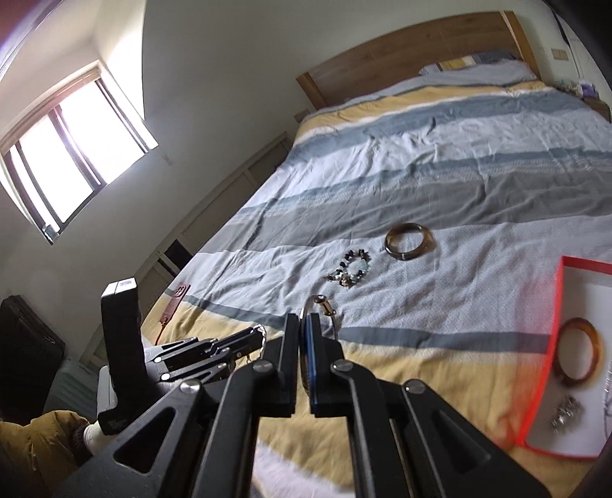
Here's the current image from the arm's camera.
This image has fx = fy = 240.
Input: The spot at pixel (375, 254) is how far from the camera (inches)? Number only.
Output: 14.9
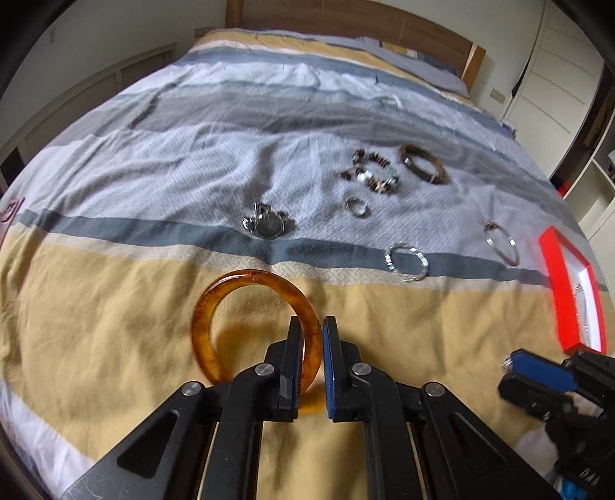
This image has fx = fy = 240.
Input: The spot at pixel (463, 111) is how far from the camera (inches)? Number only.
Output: 28.0
